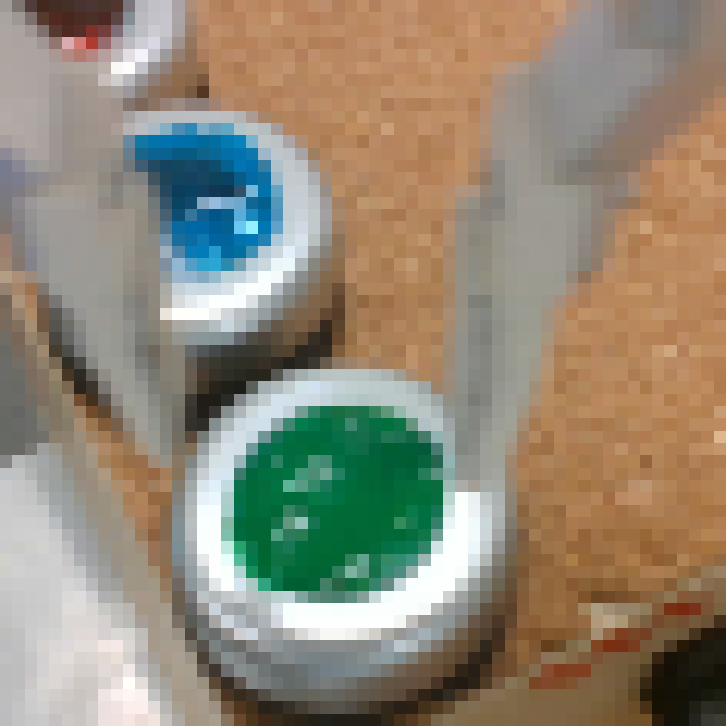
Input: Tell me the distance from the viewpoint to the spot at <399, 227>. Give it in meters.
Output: The depth is 0.327 meters.
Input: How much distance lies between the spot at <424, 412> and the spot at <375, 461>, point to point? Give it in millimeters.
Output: I get 18 millimeters.
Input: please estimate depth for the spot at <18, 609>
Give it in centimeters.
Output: Around 73.8 centimeters.
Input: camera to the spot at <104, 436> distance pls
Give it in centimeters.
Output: About 29.4 centimeters.
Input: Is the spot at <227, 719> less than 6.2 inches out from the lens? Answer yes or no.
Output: No.
